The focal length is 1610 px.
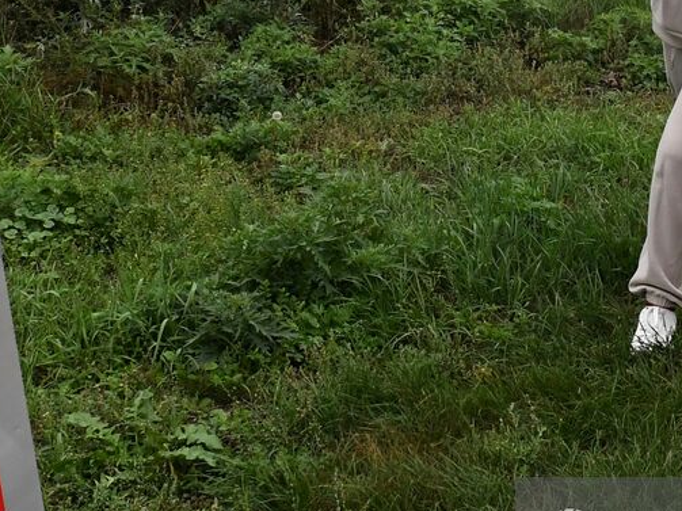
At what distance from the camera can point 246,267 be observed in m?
5.33

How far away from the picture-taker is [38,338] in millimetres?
5093

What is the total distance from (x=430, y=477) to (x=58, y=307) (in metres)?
1.67

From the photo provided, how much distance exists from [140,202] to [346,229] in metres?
1.09

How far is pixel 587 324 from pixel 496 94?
9.13 ft

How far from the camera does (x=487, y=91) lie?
300 inches

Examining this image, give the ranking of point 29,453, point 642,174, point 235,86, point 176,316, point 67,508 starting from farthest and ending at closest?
point 235,86 > point 642,174 > point 176,316 > point 67,508 > point 29,453

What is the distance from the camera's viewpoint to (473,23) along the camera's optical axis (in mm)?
8281

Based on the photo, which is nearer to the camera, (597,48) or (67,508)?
(67,508)

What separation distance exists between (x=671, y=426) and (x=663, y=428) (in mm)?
23

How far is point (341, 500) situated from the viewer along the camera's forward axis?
4.12 m

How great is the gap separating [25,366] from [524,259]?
1.63 m

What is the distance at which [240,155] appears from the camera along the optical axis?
6936mm

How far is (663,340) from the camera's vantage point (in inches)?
185

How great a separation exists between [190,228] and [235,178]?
0.65m

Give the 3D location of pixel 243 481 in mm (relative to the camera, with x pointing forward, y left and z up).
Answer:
(4283, 248, -585)

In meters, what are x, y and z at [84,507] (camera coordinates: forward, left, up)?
(4.21, 0.64, -0.63)

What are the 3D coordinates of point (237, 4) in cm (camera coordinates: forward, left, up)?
(823, 52, 128)

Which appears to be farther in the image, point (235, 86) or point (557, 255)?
point (235, 86)

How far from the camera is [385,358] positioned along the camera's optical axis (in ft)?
15.9

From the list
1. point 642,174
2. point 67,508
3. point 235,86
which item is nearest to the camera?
point 67,508

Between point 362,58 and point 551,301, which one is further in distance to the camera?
point 362,58

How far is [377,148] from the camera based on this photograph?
682cm
